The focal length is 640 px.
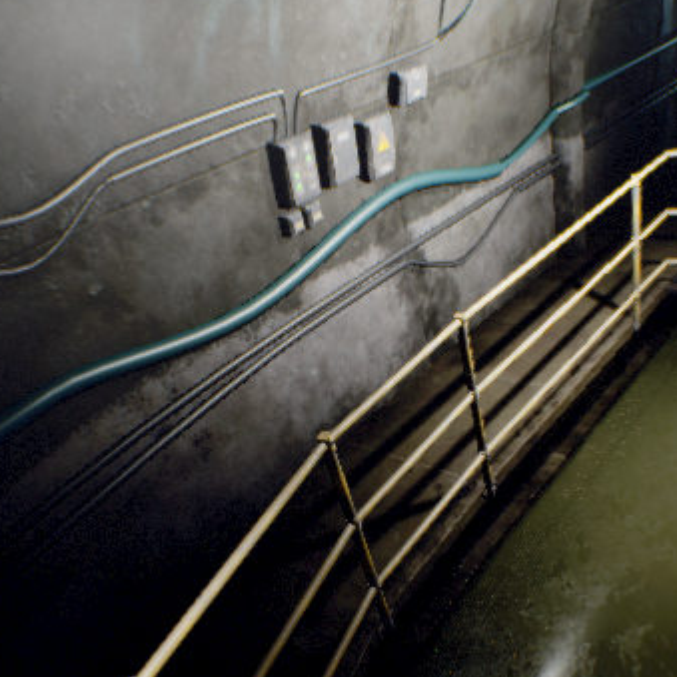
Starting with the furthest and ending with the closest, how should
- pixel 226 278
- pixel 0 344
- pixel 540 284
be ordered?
pixel 540 284 → pixel 226 278 → pixel 0 344

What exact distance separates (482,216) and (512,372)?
162 centimetres

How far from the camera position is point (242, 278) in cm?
425

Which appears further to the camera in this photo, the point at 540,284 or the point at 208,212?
the point at 540,284

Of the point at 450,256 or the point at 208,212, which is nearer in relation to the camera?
the point at 208,212

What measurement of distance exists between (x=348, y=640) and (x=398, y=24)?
3.98 metres

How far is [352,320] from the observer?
5.08m

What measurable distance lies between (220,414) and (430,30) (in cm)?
316

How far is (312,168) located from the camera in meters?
4.35

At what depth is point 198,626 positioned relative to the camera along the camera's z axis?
12.2 ft

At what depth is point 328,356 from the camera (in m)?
4.94

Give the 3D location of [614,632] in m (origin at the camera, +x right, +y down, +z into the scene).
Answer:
(1.86, 1.98, 3.93)

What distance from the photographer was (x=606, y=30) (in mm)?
7281

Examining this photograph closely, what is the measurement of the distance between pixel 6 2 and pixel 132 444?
2033mm

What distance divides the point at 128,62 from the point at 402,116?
2.40 meters

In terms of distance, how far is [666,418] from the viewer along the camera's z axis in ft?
19.1

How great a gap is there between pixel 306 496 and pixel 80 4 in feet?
10.2

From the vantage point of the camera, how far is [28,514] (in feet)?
10.2

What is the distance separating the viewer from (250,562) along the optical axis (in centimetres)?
410

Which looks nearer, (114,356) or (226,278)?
(114,356)

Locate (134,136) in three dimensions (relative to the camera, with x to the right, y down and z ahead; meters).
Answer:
(-0.99, -0.96, 3.46)

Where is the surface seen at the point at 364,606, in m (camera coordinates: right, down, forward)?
(0.14, 1.40, 3.15)

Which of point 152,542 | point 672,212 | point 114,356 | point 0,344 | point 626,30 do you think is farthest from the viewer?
point 626,30
